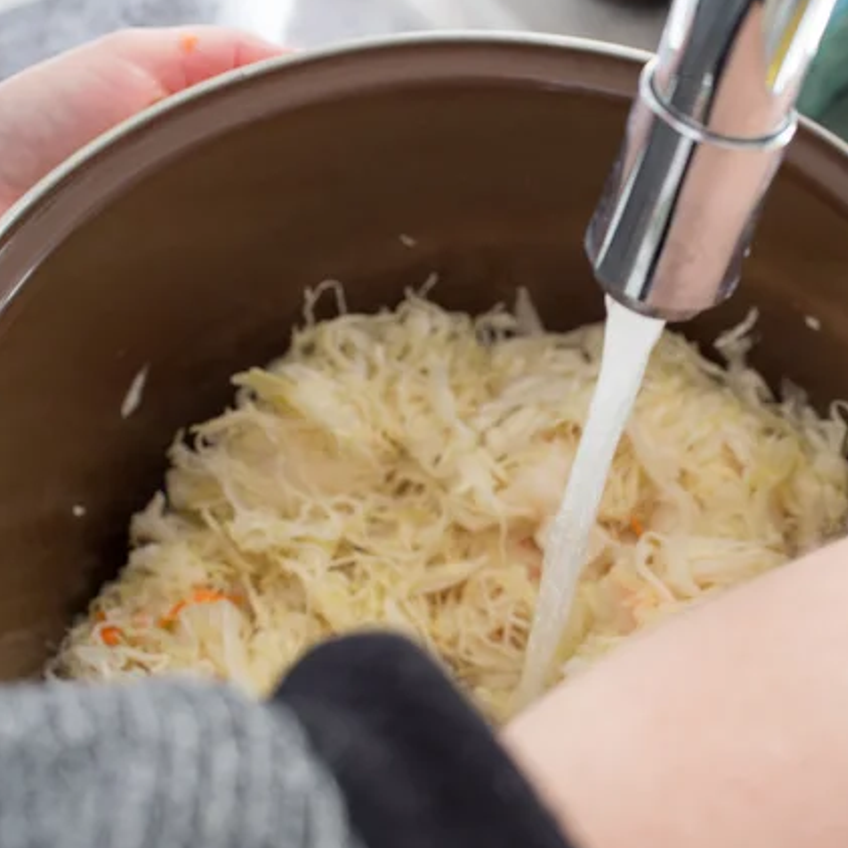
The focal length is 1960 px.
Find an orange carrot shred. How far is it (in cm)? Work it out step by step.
Location: (194, 599)
Edge pixels: (160, 619), (234, 597)
Size in pixels = √((234 − 160)² + (619 − 597)²) = 77 px
Real size ≈ 1.8 cm
Distance from the camera = focal length × real size / size in pixels = 1960 × 1.8 / 77 = 45.8 cm
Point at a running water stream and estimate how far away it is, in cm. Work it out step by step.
Location: (585, 488)
Edge pixels: (524, 705), (637, 315)
Size in pixels = √((637 − 524)² + (705 − 315)²) = 406 px
Real size ≈ 8.3 cm
Distance from the camera = focal length × real size / size in pixels = 1960 × 8.3 / 406 = 40.1 cm
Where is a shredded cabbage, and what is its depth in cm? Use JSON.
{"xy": [462, 500], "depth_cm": 46.4}
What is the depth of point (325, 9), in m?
0.552
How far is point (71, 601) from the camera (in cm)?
45.4
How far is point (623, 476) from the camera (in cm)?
46.8
